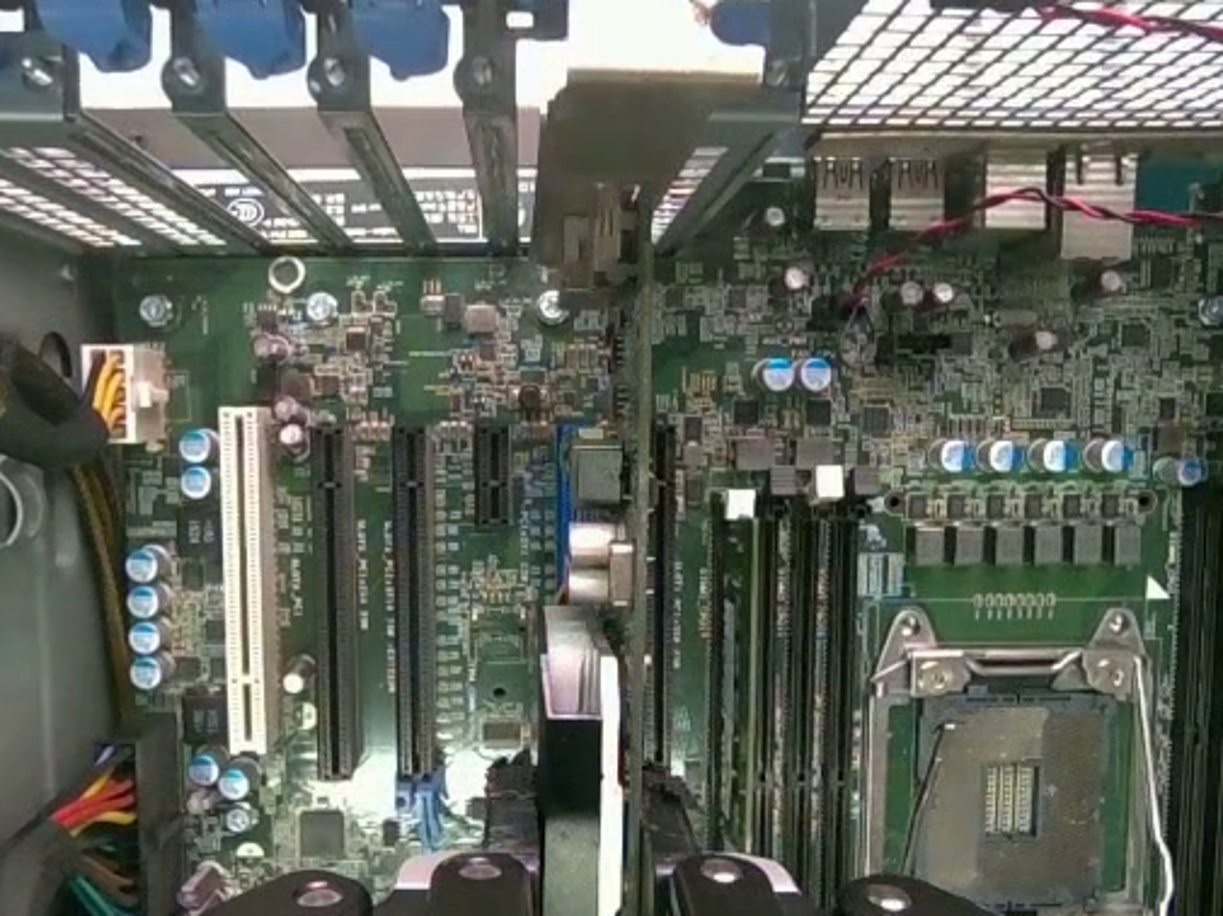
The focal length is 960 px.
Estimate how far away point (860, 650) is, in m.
0.249
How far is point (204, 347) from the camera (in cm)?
24.1
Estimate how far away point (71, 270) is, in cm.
22.9
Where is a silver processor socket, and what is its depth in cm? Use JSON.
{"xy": [1015, 791], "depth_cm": 25.2}
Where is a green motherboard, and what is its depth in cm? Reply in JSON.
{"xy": [446, 369], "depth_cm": 24.3}
